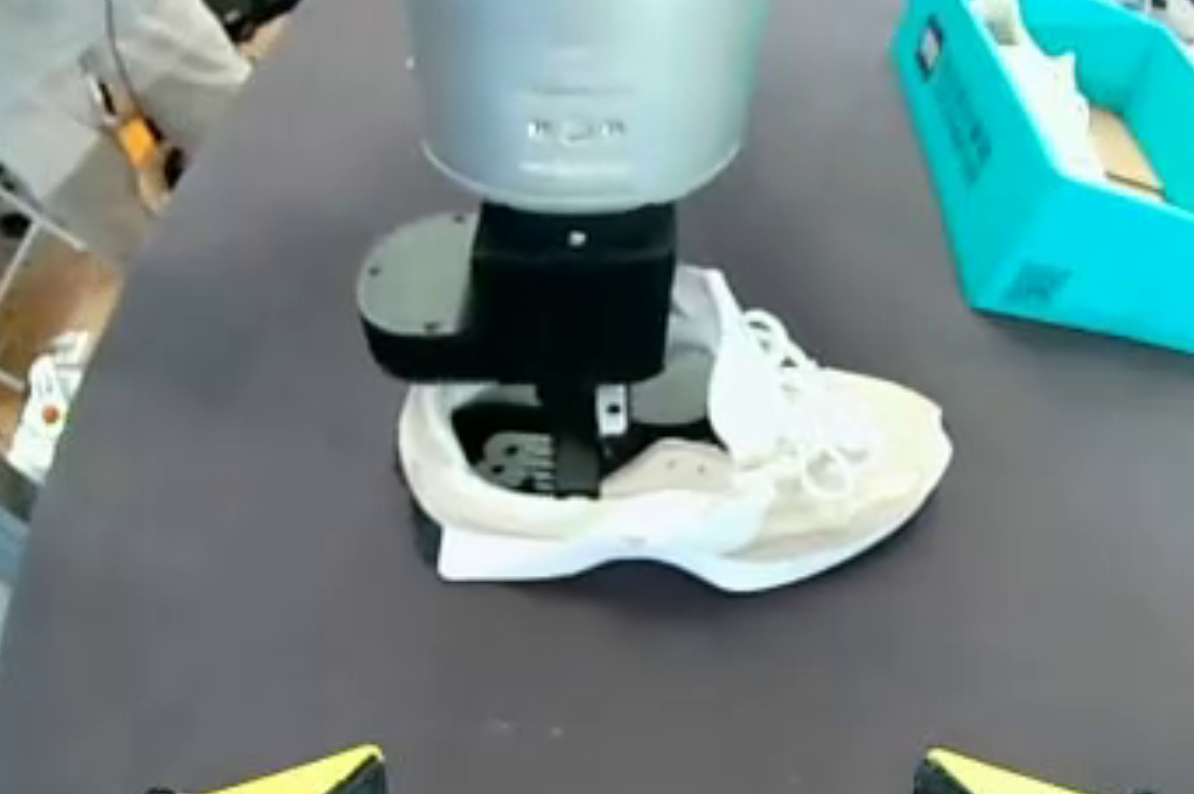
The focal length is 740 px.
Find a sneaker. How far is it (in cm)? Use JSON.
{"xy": [782, 466], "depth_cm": 32.8}
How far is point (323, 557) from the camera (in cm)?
37.9
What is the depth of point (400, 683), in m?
0.356
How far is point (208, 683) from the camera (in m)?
0.342
